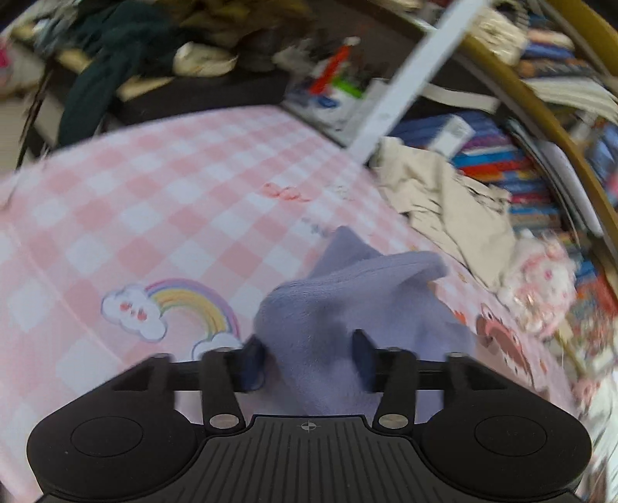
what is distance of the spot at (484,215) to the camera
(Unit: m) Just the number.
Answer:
0.462
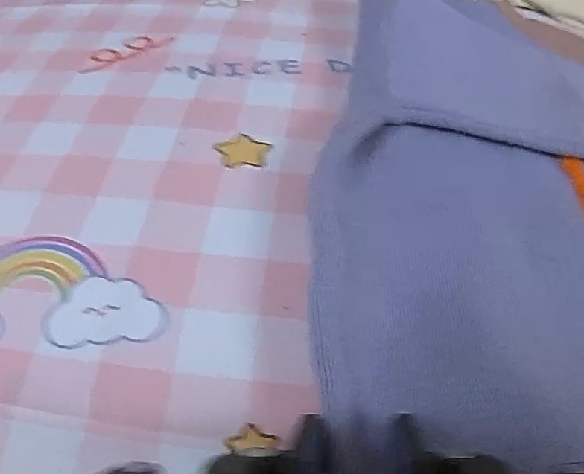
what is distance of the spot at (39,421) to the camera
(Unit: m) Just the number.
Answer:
0.161
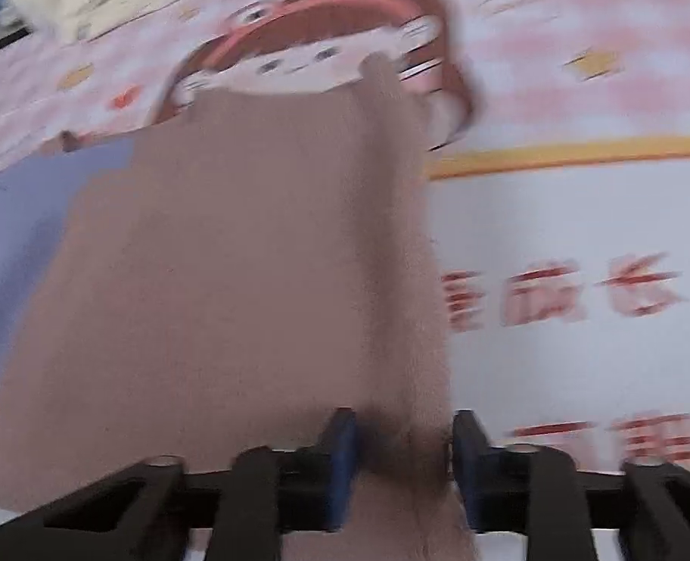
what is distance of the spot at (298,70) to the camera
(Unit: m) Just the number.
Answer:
0.323
